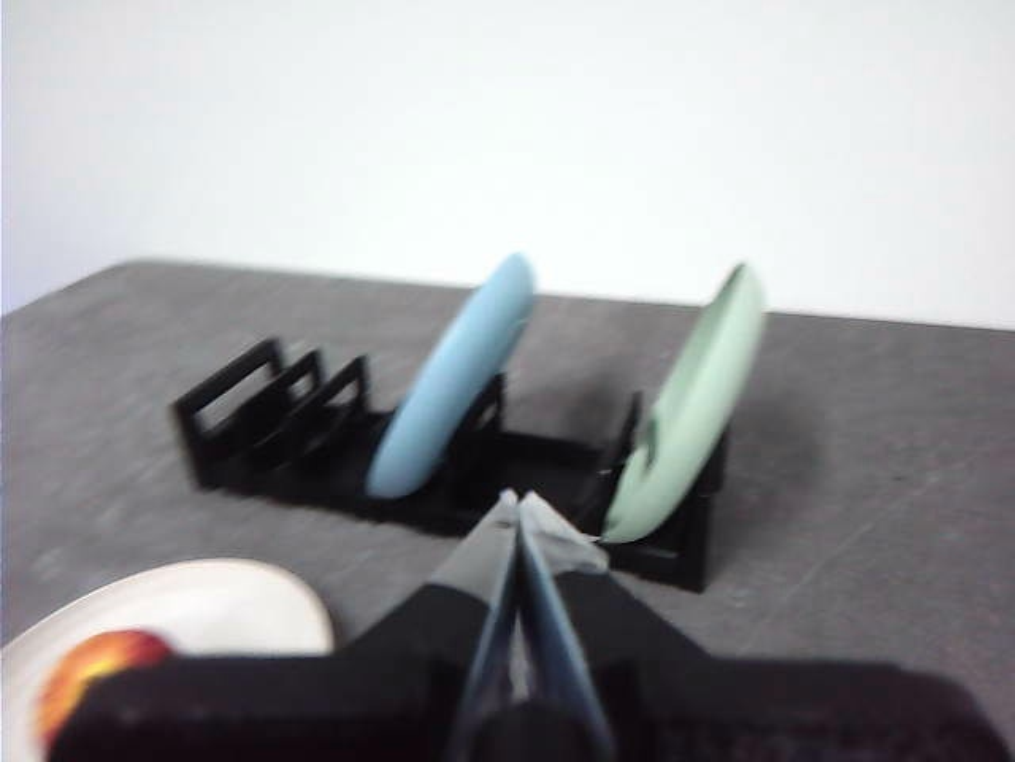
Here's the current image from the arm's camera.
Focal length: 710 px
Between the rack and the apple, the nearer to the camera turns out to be the apple.
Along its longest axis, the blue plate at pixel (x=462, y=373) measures 7.3 inches.
